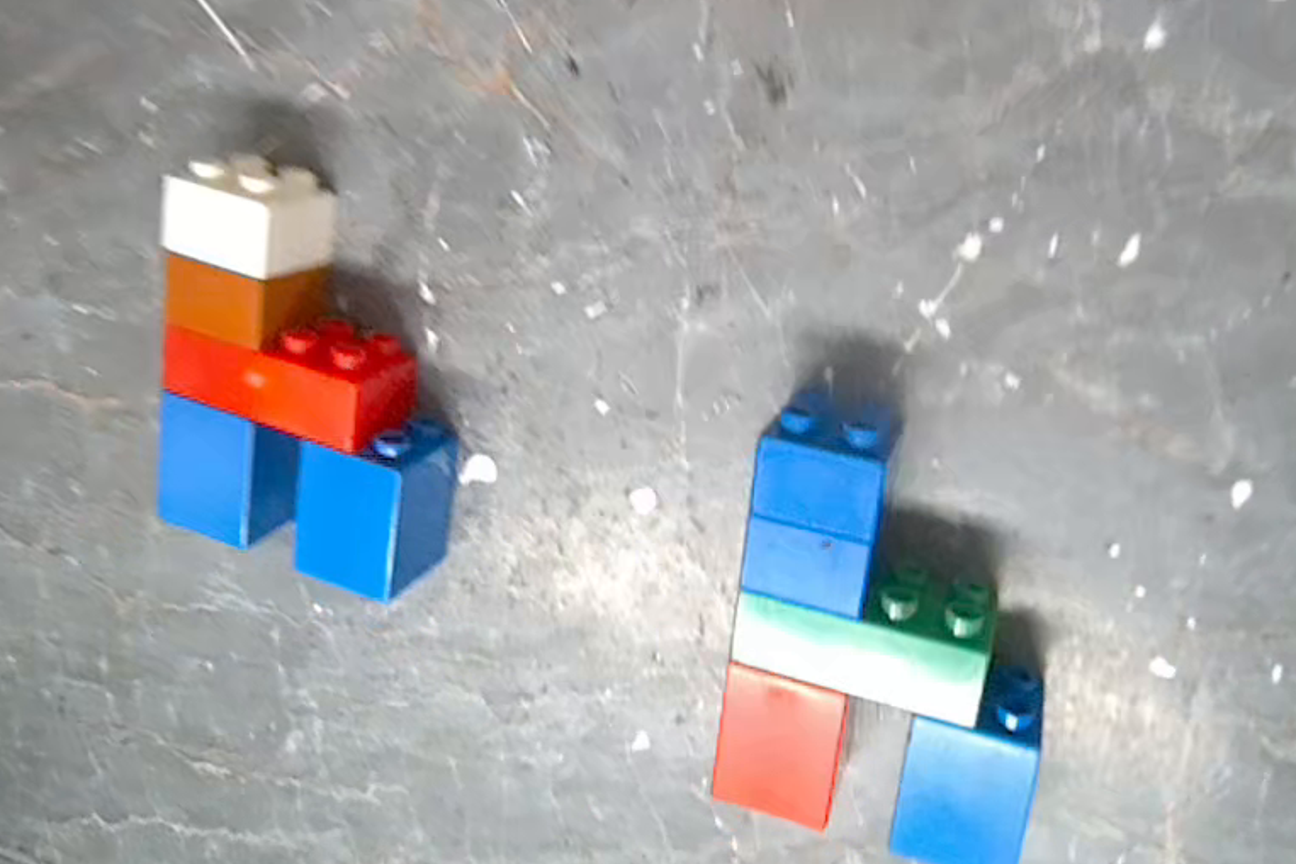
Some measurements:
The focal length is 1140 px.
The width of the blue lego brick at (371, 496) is four centimetres.
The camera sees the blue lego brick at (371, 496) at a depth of thirty-one centimetres.
